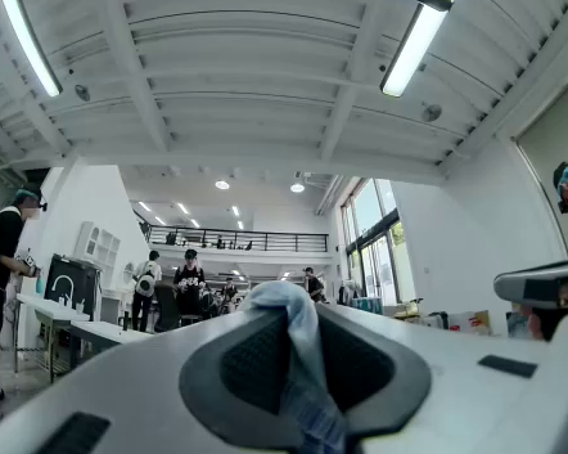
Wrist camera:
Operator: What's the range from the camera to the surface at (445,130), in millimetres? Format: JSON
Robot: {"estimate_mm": 1796}
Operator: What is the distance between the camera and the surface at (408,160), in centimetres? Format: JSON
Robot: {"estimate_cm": 240.1}
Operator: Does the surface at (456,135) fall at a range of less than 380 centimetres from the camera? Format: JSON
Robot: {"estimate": true}
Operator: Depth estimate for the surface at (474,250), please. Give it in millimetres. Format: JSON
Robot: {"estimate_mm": 1947}
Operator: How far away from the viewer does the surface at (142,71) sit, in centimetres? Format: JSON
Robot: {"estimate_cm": 124.6}
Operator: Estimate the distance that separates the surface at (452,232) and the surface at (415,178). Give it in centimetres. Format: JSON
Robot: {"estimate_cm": 102.7}
